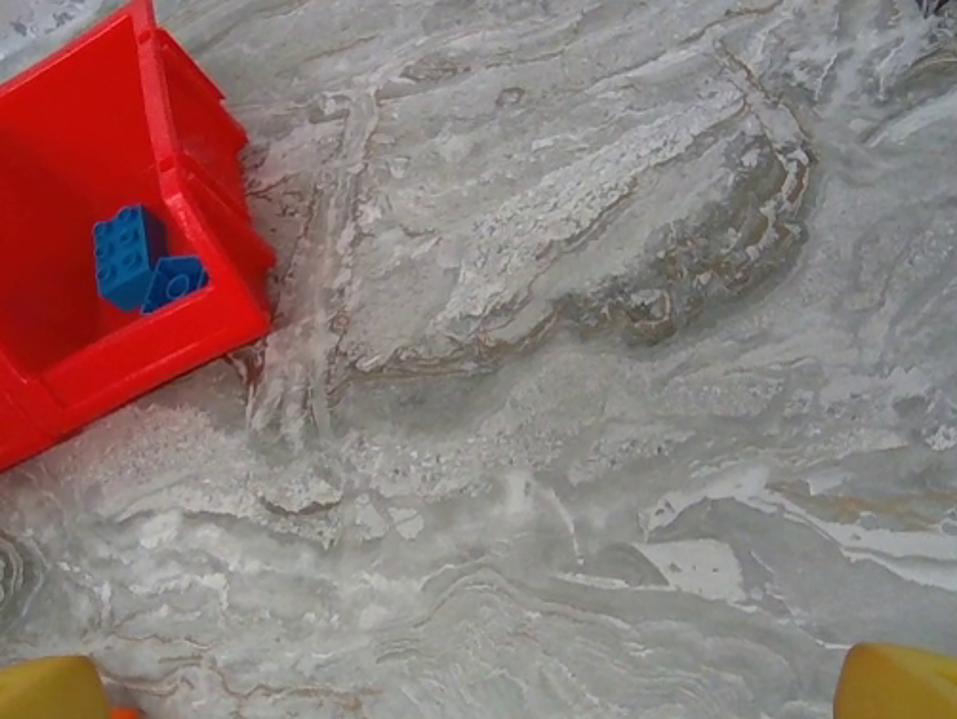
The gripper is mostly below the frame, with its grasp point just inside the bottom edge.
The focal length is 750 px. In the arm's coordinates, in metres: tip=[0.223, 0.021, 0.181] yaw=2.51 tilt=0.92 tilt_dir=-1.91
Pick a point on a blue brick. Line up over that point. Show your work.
Blue brick: at (128, 243)
Spot straight below the gripper: (664, 714)
Error right in the image ≈ -0.235 m
Error up in the image ≈ 0.230 m
Image right, in the arm's axes = (cos(yaw), sin(yaw)) = (cos(2.51), sin(2.51)) = (-0.807, 0.590)
Image up, in the arm's axes = (-sin(yaw), cos(yaw)) = (-0.590, -0.807)
Move = error right × image right + error up × image up = -0.235 × (-0.807, 0.590) + 0.230 × (-0.590, -0.807) = (0.054, -0.324) m
Goal = tip + move = (0.223, 0.021) + (0.054, -0.324) = (0.277, -0.303) m
Length of the move = √(0.054² + (-0.324)²) = 0.328 m
Lined up already (within 0.02 m)? 0.328 ≥ 0.02, so no
